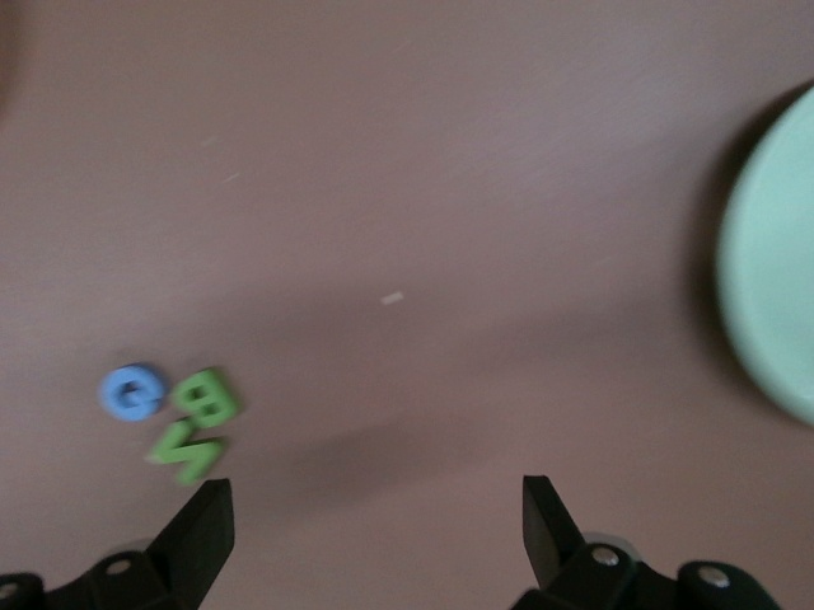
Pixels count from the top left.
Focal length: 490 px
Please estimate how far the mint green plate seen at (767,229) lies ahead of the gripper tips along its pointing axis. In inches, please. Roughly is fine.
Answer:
Around 4 inches forward.
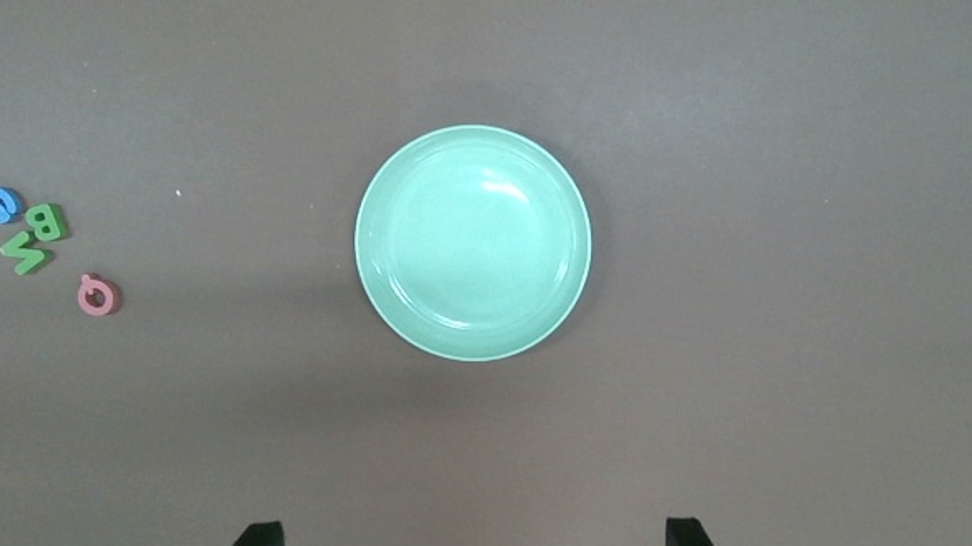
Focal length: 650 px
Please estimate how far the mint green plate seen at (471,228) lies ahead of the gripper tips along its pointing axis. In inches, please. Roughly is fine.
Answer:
Around 16 inches forward.
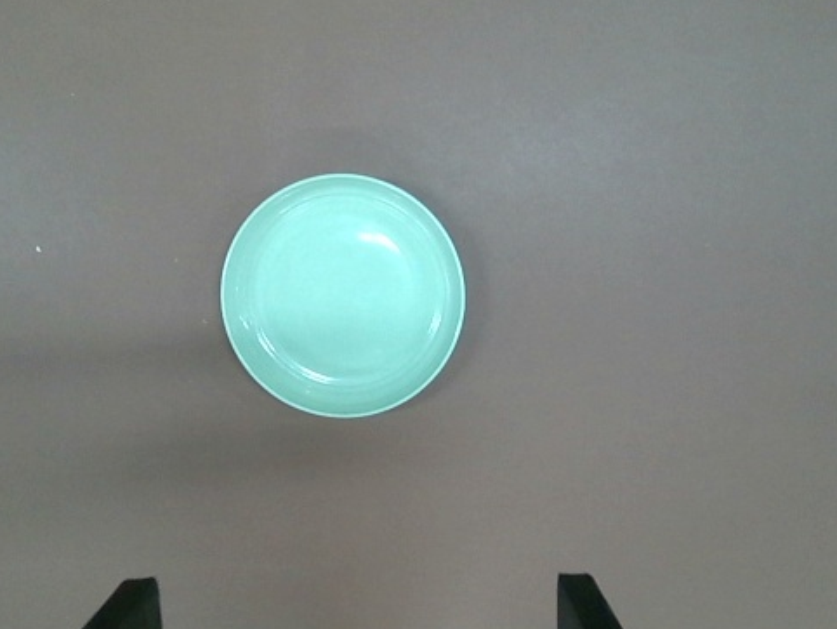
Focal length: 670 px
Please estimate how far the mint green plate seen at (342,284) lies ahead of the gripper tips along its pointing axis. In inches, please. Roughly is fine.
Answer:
Around 16 inches forward.
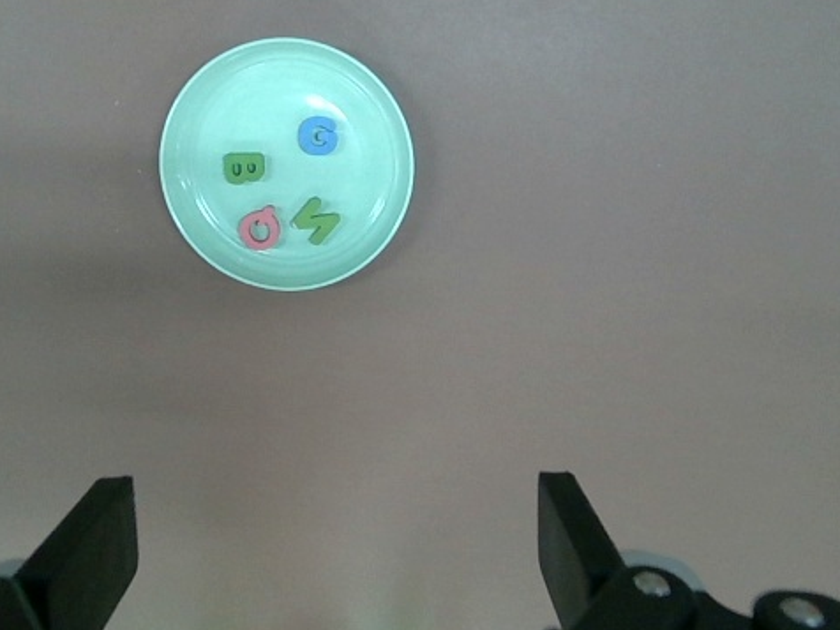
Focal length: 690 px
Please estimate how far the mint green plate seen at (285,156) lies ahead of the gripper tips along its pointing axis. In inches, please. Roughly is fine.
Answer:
Around 16 inches forward.
